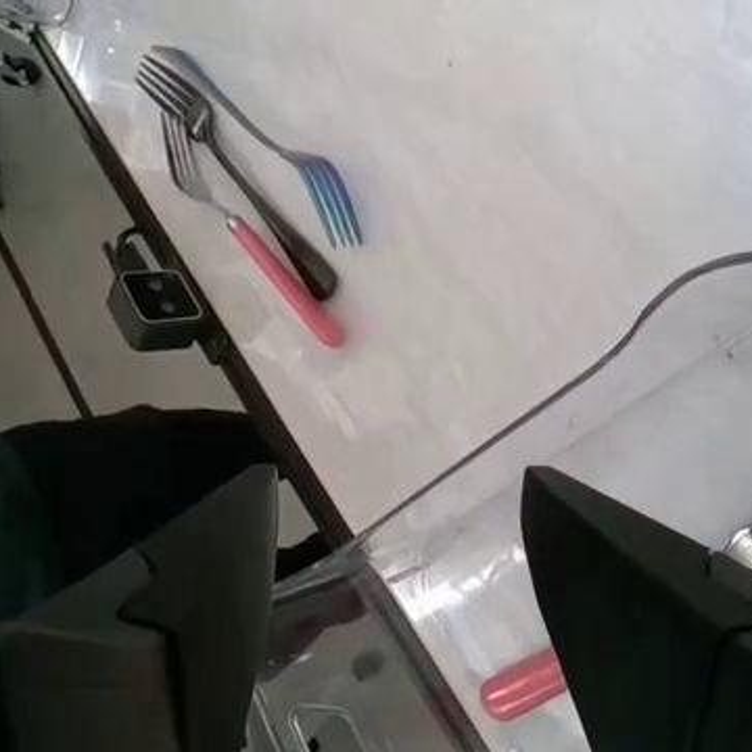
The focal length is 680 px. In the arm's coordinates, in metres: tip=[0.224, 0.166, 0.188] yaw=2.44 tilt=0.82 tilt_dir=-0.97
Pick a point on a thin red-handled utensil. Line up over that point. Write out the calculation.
Thin red-handled utensil: at (186, 176)
Going straight down, the gripper lands at: (750, 374)
Gap right in the image: about -0.334 m
Gap up in the image: about 0.096 m
Image right, in the arm's axes = (cos(yaw), sin(yaw)) = (cos(2.44), sin(2.44)) = (-0.764, 0.645)
Image up, in the arm's axes = (-sin(yaw), cos(yaw)) = (-0.645, -0.764)
Move = gap right * image right + gap up * image up = -0.334 * (-0.764, 0.645) + 0.096 * (-0.645, -0.764) = (0.193, -0.289) m
Target = tip + move = (0.224, 0.166) + (0.193, -0.289) = (0.417, -0.123) m
Length of the move = sqrt(0.193^2 + (-0.289)^2) = 0.348 m
Lined up before moving (within 0.02 m)? 0.348 >= 0.02, so no
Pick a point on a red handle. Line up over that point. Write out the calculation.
Red handle: at (320, 322)
Going straight down, the gripper lands at: (750, 374)
Gap right in the image: about -0.202 m
Gap up in the image: about 0.007 m
Image right, in the arm's axes = (cos(yaw), sin(yaw)) = (cos(2.44), sin(2.44)) = (-0.764, 0.645)
Image up, in the arm's axes = (-sin(yaw), cos(yaw)) = (-0.645, -0.764)
Move = gap right * image right + gap up * image up = -0.202 * (-0.764, 0.645) + 0.007 * (-0.645, -0.764) = (0.150, -0.136) m
Target = tip + move = (0.224, 0.166) + (0.150, -0.136) = (0.374, 0.030) m
Length of the move = sqrt(0.150^2 + (-0.136)^2) = 0.202 m
Lined up before moving (within 0.02 m)? 0.202 >= 0.02, so no
